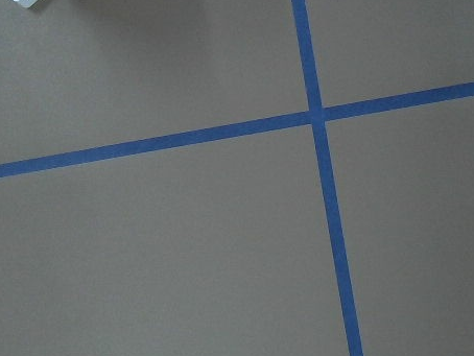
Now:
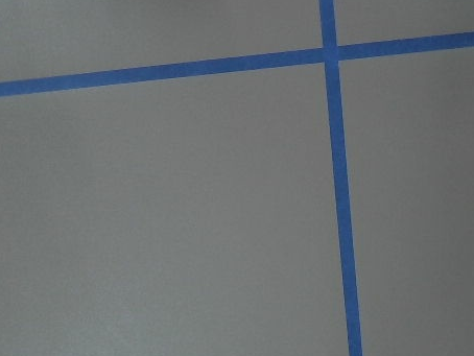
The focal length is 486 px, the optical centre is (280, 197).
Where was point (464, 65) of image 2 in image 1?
[444, 117]
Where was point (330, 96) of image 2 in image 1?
[319, 154]
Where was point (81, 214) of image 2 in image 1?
[89, 282]
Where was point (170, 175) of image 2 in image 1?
[172, 239]
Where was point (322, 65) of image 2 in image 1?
[309, 126]
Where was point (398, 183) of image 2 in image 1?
[391, 232]
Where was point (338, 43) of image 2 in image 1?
[323, 106]
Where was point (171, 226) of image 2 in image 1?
[175, 288]
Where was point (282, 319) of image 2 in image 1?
out of view
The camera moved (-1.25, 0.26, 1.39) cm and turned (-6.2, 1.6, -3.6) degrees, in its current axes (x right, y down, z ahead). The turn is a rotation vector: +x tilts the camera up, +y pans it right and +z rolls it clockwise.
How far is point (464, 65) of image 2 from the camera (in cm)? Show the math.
In image 1: (444, 117)
Lens distortion: small
With the camera's turn undone = (444, 117) rotated by (6.2, -1.6, 3.6) degrees = (439, 73)
Disparity in x = 439 − 464 = -25 px
Pixels from centre = 439 − 280 = 159 px
Depth = (focal length × move right − pixels from centre × move ahead) / disparity = (486 × (-1.25) − 159 × 1.39) / (-25) = (-607.5 − 221.01) / (-25) = -828.51 / (-25) = 33.1 cm
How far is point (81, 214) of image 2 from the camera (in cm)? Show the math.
In image 1: (89, 282)
Lens distortion: small
With the camera's turn undone = (89, 282) rotated by (6.2, -1.6, 3.6) degrees = (72, 217)
Disparity in x = 72 − 81 = -9 px, too small to triangulate
Depth by eye ≈ 35.9 cm
